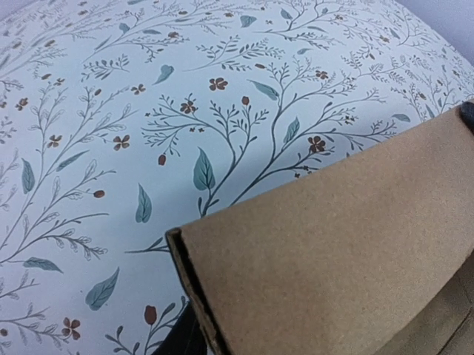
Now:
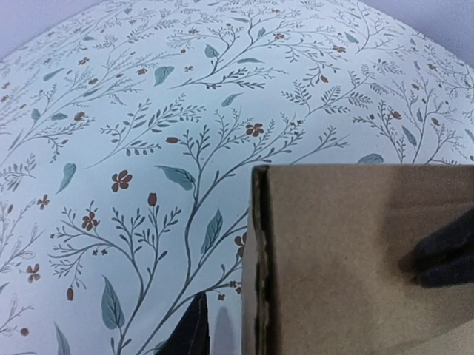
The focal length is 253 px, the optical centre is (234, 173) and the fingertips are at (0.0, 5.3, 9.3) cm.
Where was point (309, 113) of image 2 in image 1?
[360, 75]
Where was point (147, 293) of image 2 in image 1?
[238, 165]
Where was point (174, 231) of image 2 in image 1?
[263, 124]
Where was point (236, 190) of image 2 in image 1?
[309, 108]
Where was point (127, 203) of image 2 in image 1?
[224, 100]
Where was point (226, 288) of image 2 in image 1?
[301, 170]
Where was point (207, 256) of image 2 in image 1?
[287, 145]
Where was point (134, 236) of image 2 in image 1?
[229, 122]
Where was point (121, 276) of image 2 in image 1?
[215, 149]
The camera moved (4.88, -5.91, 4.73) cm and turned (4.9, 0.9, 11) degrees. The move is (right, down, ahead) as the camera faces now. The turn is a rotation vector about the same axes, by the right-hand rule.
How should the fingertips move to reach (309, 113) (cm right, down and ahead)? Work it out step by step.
Match in image 1: (360, 75)
Lens distortion: too large to triangulate
Depth by eye ≈ 20.0 cm
Right of the camera ≈ 6.2 cm
Down from the camera ≈ -5.0 cm
Offset = (right, down, depth) - fingertips = (6.2, -5.0, 20.0) - (0.0, 5.3, 9.3) = (6.2, -10.3, 10.7) cm
Between the fingers? no
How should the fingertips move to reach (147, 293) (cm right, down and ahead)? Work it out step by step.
Match in image 1: (238, 165)
Lens distortion: too large to triangulate
Depth by eye ≈ 12.5 cm
Right of the camera ≈ -4.9 cm
Down from the camera ≈ 6.7 cm
Offset = (right, down, depth) - fingertips = (-4.9, 6.7, 12.5) - (0.0, 5.3, 9.3) = (-4.9, 1.4, 3.2) cm
Between the fingers? no
